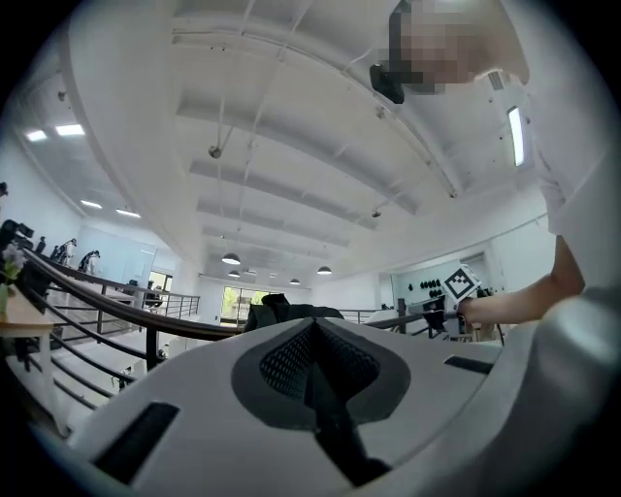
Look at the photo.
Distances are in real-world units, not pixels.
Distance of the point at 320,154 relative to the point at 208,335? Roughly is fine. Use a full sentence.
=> The 3D distance between the point at 208,335 and the point at 320,154 comes to 2.8 meters.
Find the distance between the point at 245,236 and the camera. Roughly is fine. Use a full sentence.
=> Looking through the camera, the point at 245,236 is about 5.4 meters away.
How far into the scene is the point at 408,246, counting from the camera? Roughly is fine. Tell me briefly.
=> The depth of the point at 408,246 is 3.9 meters.
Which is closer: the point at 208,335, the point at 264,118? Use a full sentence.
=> Checking the point at 208,335 against the point at 264,118, the one with less depth is the point at 208,335.
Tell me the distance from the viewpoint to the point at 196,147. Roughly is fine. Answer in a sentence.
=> The camera's distance to the point at 196,147 comes out to 2.1 meters.
